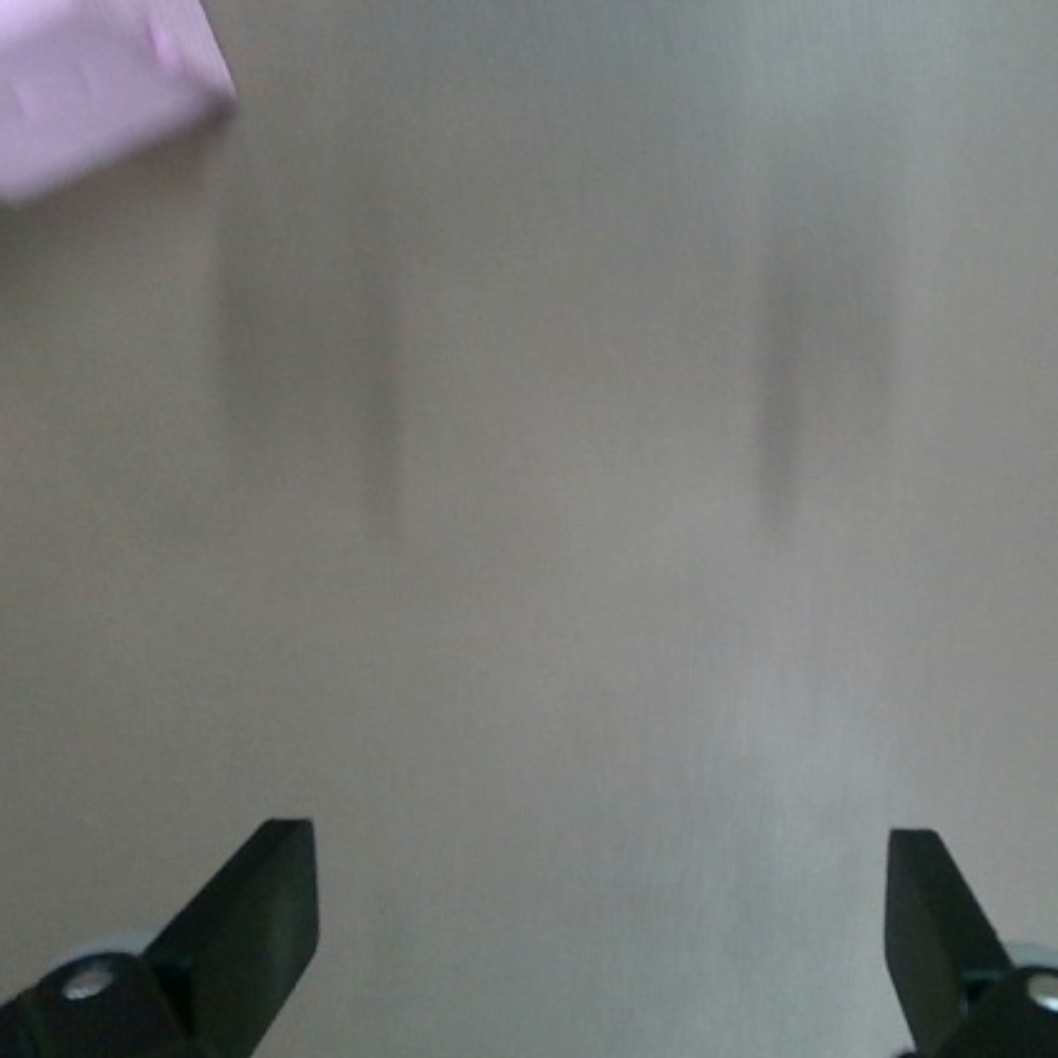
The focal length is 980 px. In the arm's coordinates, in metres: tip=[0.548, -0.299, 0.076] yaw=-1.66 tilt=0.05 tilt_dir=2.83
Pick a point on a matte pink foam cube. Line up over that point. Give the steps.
Matte pink foam cube: pixel (36, 43)
Where the gripper would land: (628, 711)
Offset right in the image ≈ -0.099 m
Offset up in the image ≈ 0.146 m
Image right, in the arm's axes = (cos(yaw), sin(yaw)) = (cos(-1.66), sin(-1.66)) = (-0.089, -0.996)
Image up, in the arm's axes = (-sin(yaw), cos(yaw)) = (0.996, -0.089)
Move = offset right × image right + offset up × image up = -0.099 × (-0.089, -0.996) + 0.146 × (0.996, -0.089) = (0.154, 0.086) m
Target = tip + move = (0.548, -0.299) + (0.154, 0.086) = (0.702, -0.213) m
Length of the move = √(0.154² + 0.086²) = 0.176 m
Lined up before moving (within 0.02 m)? 0.176 ≥ 0.02, so no
